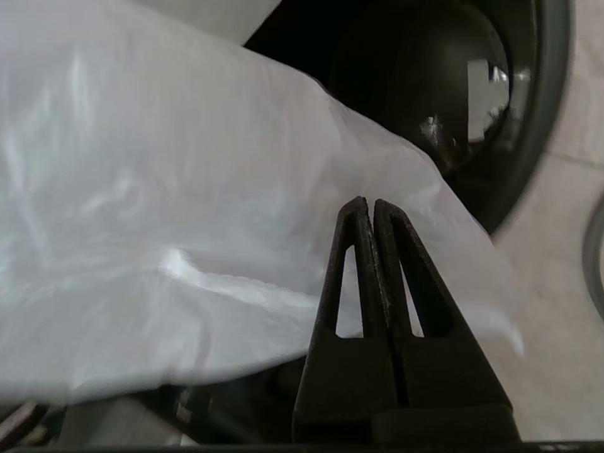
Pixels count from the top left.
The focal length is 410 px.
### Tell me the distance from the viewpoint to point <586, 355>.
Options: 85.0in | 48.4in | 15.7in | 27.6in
15.7in

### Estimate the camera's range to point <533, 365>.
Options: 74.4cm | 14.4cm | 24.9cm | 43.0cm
43.0cm

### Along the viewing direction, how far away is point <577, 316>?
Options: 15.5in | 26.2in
15.5in

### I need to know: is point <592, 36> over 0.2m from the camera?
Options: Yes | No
Yes

